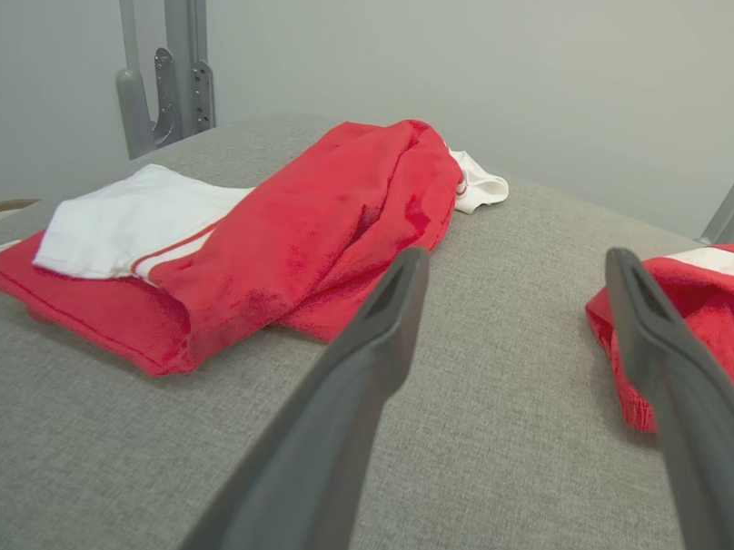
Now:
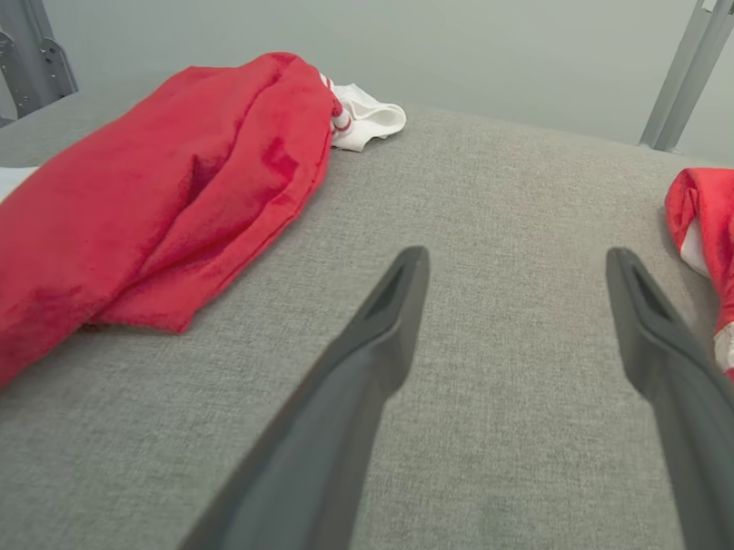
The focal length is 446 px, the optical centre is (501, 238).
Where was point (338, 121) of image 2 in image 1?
[458, 186]
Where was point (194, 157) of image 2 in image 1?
[363, 206]
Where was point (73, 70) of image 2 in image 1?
[215, 91]
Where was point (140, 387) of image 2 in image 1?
[298, 382]
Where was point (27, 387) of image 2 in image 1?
[213, 365]
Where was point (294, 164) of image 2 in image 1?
[427, 220]
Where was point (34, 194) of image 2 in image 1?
[247, 215]
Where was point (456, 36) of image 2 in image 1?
[547, 116]
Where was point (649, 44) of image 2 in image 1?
[724, 149]
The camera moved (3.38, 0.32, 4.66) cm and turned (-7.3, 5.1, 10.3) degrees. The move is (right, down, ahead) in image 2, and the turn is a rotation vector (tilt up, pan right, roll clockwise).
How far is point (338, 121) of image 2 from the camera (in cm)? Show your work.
In image 1: (458, 186)
Lens distortion: small
With the camera's turn undone = (458, 186) rotated by (7.3, -5.1, -10.3) degrees = (402, 139)
Disparity in x = 402 - 338 = 64 px
Pixels from centre = 402 - 501 = -99 px
Depth = (focal length * move right - pixels from centre * move ahead) / disparity = (446 * 3.38 - (-99) * 4.66) / 64 = (1507.48 - (-461.34)) / 64 = 1968.82 / 64 = 30.8 cm
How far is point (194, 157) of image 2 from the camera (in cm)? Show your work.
In image 1: (363, 206)
Lens distortion: small
With the camera's turn undone = (363, 206) rotated by (7.3, -5.1, -10.3) degrees = (307, 177)
Disparity in x = 307 - 194 = 113 px
Pixels from centre = 307 - 501 = -194 px
Depth = (focal length * move right - pixels from centre * move ahead) / disparity = (446 * 3.38 - (-194) * 4.66) / 113 = (1507.48 - (-904.04)) / 113 = 2411.52 / 113 = 21.3 cm
